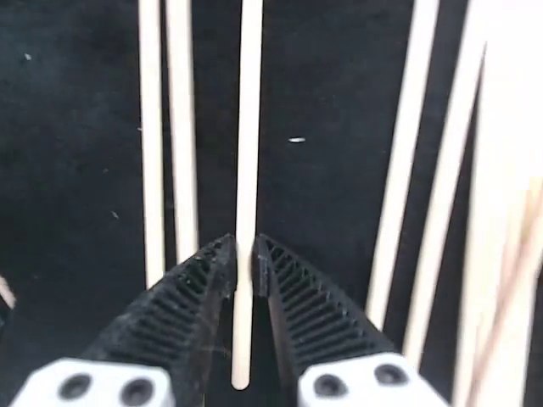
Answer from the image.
The segment joining the single chopstick at [249, 128] and the surface at [210, 130] has a length of thirteen millimetres.
The single chopstick at [249, 128] is at a depth of one hundred twenty-nine millimetres.
The distance from the camera to the surface at [110, 253] is one hundred thirty-eight millimetres.
The camera sees the surface at [185, 275] at a depth of one hundred eight millimetres.
